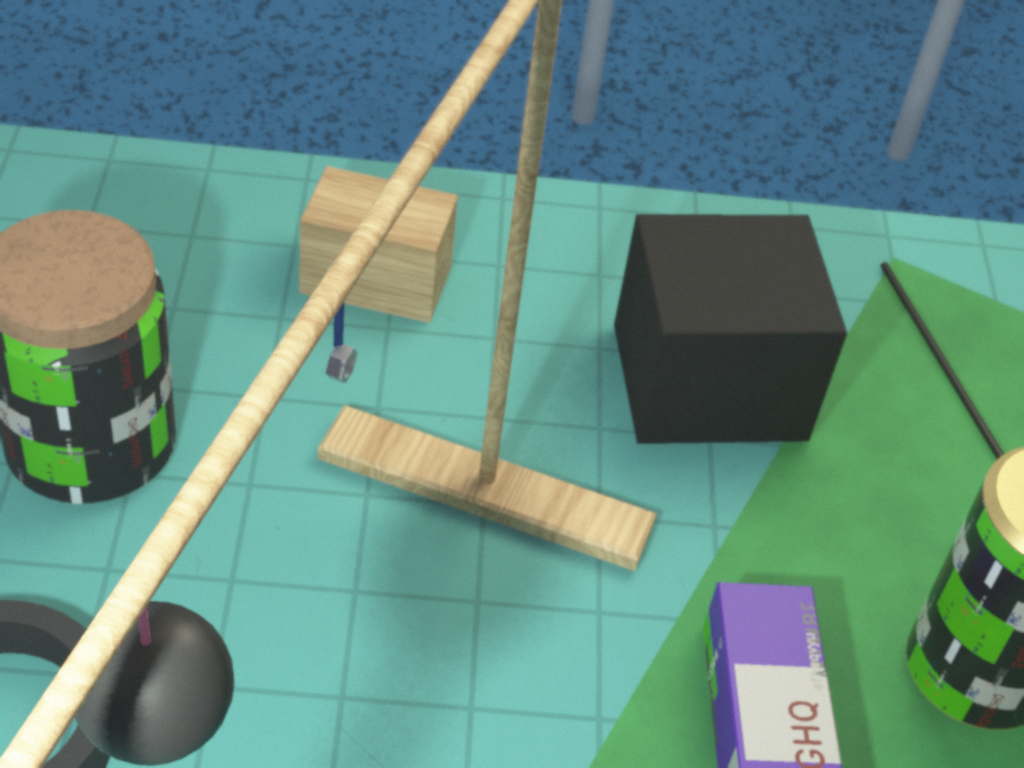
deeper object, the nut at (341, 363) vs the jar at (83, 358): jar
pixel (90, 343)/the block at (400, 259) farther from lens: block at (400, 259)
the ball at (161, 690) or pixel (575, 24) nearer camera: ball at (161, 690)
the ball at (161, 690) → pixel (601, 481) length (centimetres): 43
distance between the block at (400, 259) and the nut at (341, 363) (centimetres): 37
